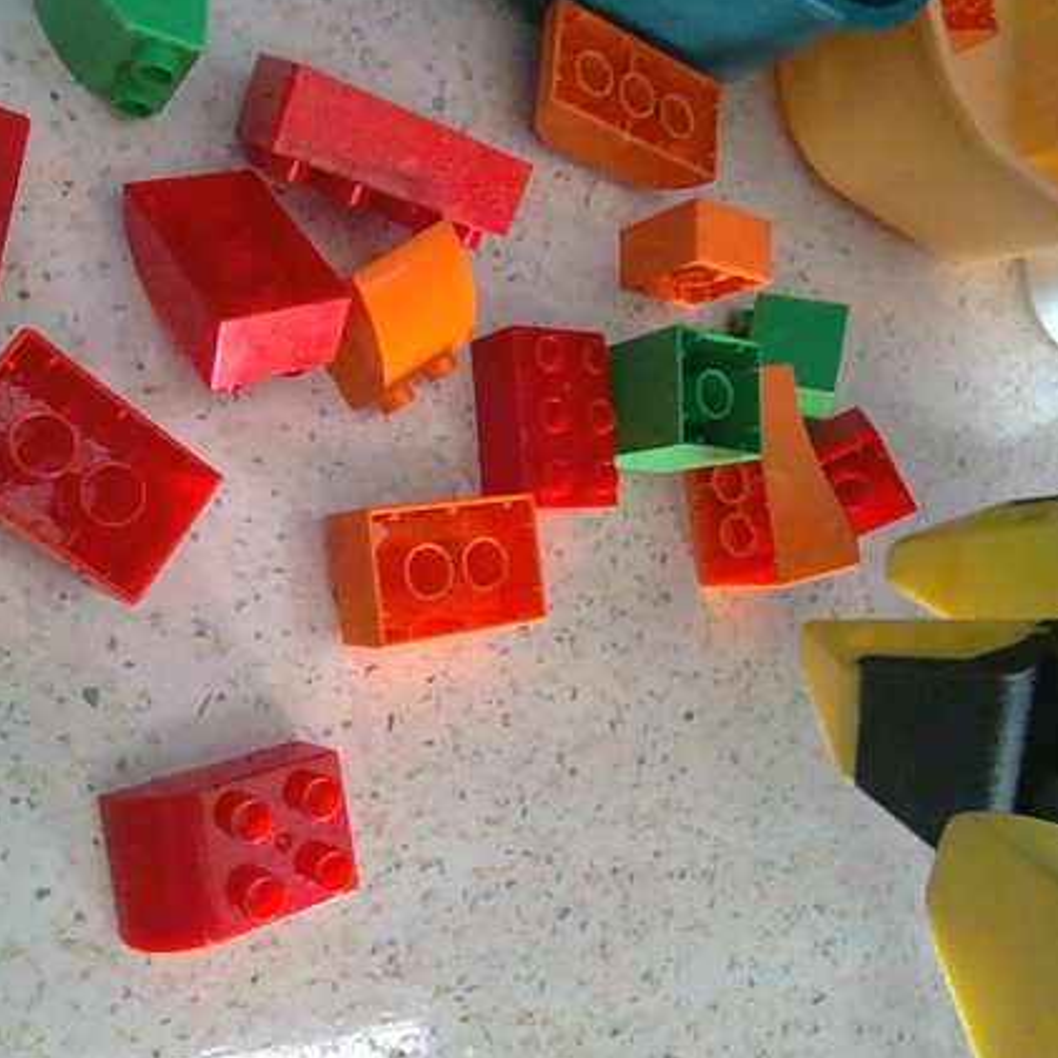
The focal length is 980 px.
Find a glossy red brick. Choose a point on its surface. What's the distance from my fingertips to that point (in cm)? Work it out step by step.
Where the fingertips would meet: pixel (445, 860), depth ~ 9.3 cm
Glossy red brick: pixel (227, 848), depth ~ 19.8 cm
Ahead = object depth - fingertip depth = 19.8 - 9.3 = 10.5 cm
Right of the fingertips ~ -4.3 cm
Down from the fingertips ~ 3.6 cm
Straight-line distance = sqrt(ahead**2 + right**2 + down**2) = sqrt(10.5**2 + (-4.3)**2 + 3.6**2) = 11.9 cm
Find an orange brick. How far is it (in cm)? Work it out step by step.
Location: (624, 106)
Opposite edges: (591, 166), (655, 52)
Span in the image = sqrt((655 - 591)**2 + (166 - 52)**2) = 131 px
Real span ~ 3.7 cm
Distance from the camera = focal length * real span / span in the image = 980 * 3.7 / 131 = 27.7 cm
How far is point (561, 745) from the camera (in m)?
0.270
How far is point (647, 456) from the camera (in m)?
0.262
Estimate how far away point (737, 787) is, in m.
0.306
